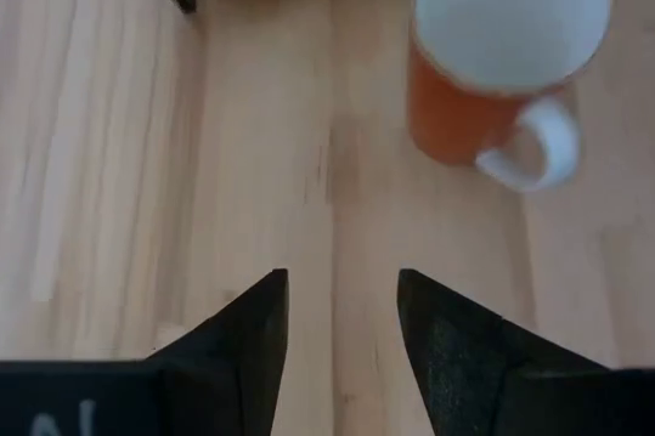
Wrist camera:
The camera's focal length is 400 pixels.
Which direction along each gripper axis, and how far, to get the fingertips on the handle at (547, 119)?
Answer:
right by 0.107 meters, up by 0.037 meters and forward by 0.106 meters
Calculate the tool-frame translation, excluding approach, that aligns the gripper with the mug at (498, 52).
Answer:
right by 0.077 meters and up by 0.068 meters
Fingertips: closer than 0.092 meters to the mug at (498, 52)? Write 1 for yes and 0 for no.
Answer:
0
